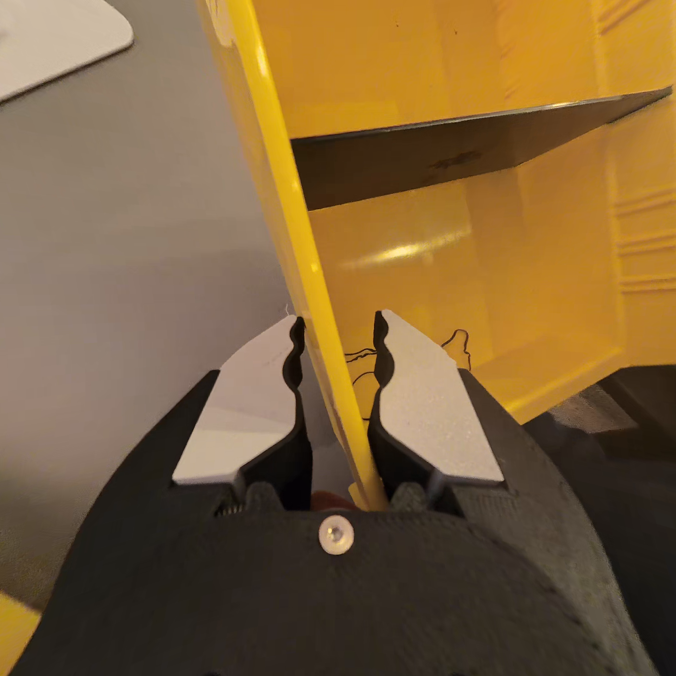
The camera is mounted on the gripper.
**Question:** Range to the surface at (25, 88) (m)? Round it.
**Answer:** around 0.22 metres

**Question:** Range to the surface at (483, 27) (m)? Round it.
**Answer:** around 0.17 metres

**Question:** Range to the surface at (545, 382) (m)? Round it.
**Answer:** around 0.17 metres

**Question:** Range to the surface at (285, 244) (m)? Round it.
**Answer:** around 0.09 metres

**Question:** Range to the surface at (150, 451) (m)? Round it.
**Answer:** around 0.07 metres

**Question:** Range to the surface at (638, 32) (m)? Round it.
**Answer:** around 0.14 metres

